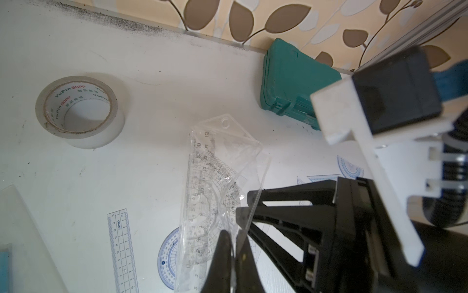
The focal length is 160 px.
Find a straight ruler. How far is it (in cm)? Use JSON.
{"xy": [117, 218], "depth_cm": 25.8}
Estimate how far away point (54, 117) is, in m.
0.242
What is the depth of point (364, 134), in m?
0.087
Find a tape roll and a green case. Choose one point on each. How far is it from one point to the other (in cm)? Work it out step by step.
Tape roll: at (78, 112), depth ≈ 27.8 cm
Green case: at (296, 75), depth ≈ 42.0 cm
Offset across the image ≈ 44.2 cm
Depth offset = 42.0 - 27.8 = 14.2 cm
Total distance = √(offset across the image² + depth offset²) = √(44.2² + 14.2²) = 46.4 cm
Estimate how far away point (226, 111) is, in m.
0.384
